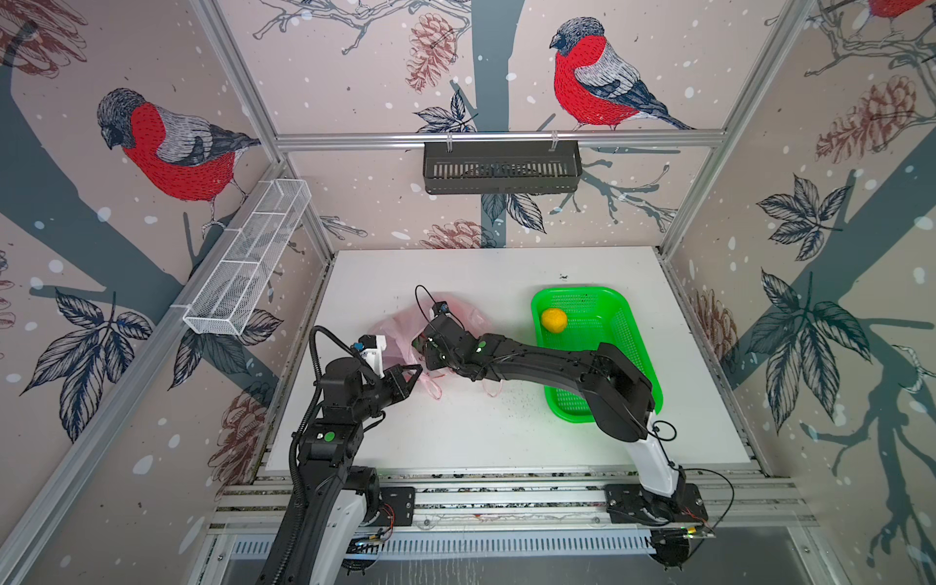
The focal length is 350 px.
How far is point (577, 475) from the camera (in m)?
0.808
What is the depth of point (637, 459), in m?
0.602
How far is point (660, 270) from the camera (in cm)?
120.4
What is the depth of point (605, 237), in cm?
126.3
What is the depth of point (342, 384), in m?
0.570
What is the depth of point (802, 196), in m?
0.728
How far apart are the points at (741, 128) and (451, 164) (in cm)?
76.9
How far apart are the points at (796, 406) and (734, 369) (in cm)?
19.9
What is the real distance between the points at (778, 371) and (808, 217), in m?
0.343
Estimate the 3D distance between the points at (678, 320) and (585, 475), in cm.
55.4
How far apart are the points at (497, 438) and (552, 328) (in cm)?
32.6
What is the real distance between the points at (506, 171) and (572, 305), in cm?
45.4
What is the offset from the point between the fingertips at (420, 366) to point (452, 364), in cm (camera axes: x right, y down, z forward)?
7.4, -1.6, -4.9
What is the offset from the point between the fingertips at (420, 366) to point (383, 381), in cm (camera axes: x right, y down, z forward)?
-5.6, 0.6, -9.2
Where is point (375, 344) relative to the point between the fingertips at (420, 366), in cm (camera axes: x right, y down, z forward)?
-8.2, -5.9, -5.9
